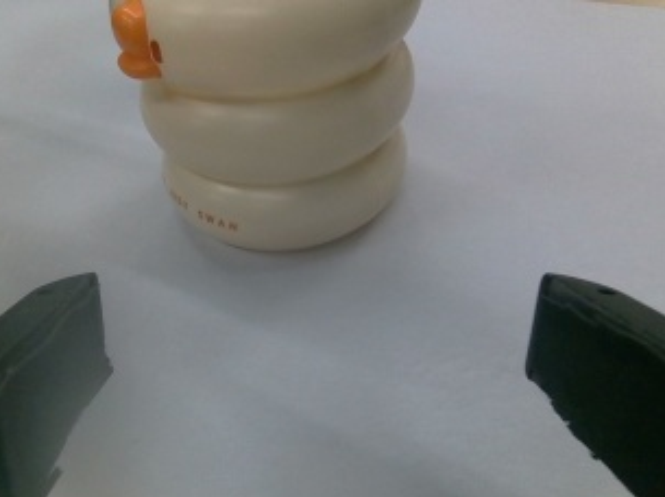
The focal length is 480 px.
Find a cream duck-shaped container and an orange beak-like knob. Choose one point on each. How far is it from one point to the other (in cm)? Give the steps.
Cream duck-shaped container: at (277, 77), depth: about 13.2 cm
Orange beak-like knob: at (138, 59), depth: about 13.7 cm
Offset in the image plane: about 4.1 cm
Depth offset = 13.7 - 13.2 = 0.5 cm
Total distance = sqrt(offset in the image plane^2 + depth offset^2) = sqrt(4.1^2 + 0.5^2) = 4.1 cm
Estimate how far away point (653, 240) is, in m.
0.173
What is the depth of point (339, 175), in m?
0.163
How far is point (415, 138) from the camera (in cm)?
23.3
